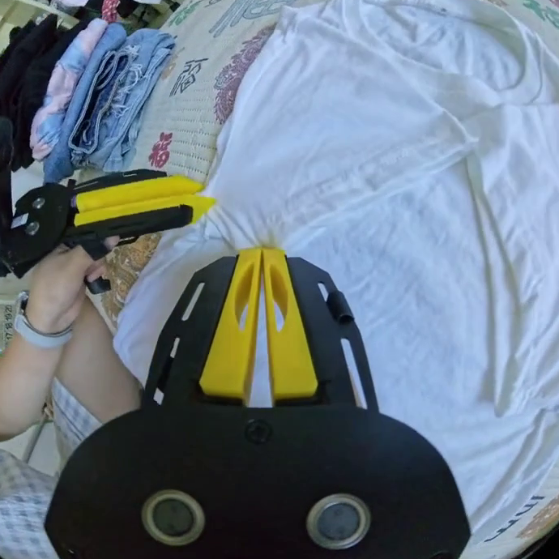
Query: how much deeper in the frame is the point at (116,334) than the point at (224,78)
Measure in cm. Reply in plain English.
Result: Something like 6.9 cm.
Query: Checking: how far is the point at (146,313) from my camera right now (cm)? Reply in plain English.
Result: Its depth is about 22.4 cm.
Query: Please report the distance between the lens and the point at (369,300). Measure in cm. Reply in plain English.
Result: 13.3 cm from the camera.
